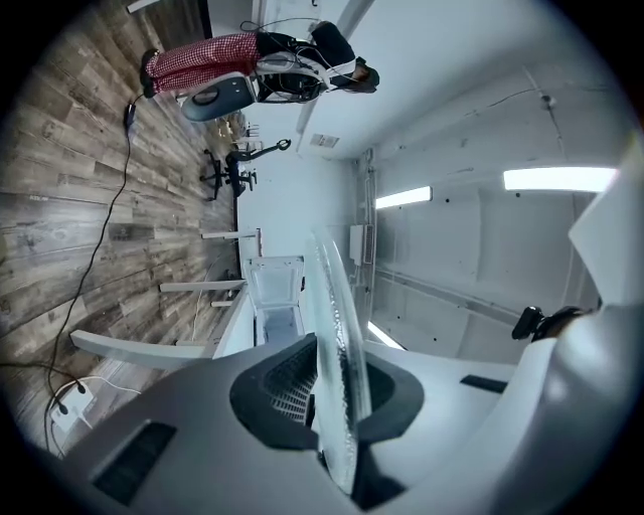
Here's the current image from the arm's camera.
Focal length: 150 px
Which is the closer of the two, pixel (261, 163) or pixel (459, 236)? pixel (459, 236)
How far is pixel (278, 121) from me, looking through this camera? 212 cm
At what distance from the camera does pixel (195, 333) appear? 115 cm
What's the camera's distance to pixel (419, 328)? 255 cm
